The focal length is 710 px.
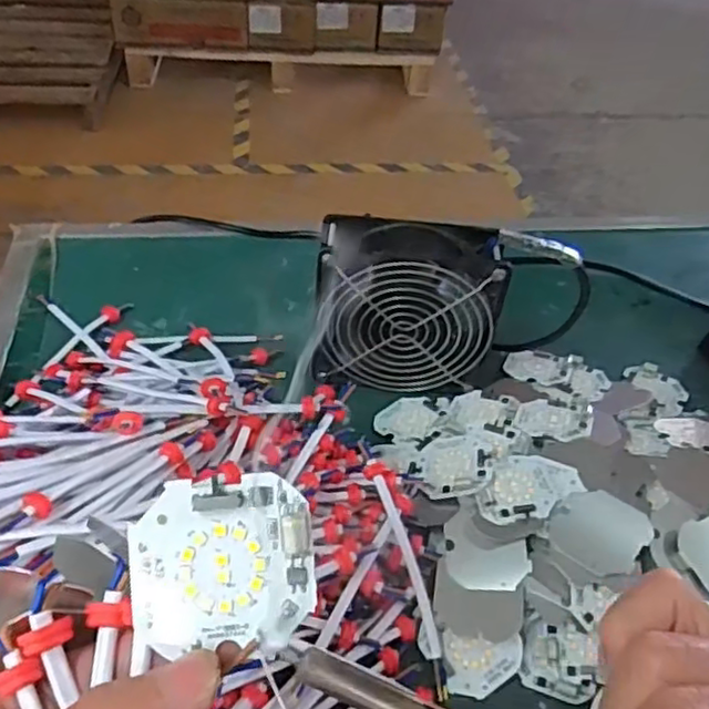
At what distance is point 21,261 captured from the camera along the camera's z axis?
22.78 inches

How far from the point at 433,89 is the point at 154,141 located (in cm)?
95.7

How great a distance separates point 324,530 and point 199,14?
2186 millimetres

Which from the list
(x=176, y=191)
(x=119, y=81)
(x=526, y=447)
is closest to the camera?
(x=526, y=447)

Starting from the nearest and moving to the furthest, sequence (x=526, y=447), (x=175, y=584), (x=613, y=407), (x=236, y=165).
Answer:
(x=175, y=584) → (x=526, y=447) → (x=613, y=407) → (x=236, y=165)

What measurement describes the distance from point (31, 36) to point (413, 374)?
7.535 feet

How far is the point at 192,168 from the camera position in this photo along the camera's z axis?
1979 mm

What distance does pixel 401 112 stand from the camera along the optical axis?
2.387m

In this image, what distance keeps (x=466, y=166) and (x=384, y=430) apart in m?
1.856

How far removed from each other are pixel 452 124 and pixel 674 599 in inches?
91.38

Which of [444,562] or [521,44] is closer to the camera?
[444,562]

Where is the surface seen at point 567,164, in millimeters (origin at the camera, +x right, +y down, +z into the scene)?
(650, -579, 2178)

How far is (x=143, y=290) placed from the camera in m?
0.567

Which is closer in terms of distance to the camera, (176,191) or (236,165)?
(176,191)

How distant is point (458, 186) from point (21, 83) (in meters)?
1.324

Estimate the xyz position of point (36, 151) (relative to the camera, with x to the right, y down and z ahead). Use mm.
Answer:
(-912, -582, 2045)

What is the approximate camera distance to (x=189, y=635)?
0.186 metres

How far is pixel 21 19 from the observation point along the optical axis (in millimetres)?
2320

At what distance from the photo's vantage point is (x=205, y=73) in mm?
2363

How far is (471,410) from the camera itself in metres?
0.487

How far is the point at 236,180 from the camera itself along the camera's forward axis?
1.954m

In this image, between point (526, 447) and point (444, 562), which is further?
point (526, 447)

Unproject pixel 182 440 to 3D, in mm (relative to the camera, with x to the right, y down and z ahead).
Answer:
(-89, 44, 367)
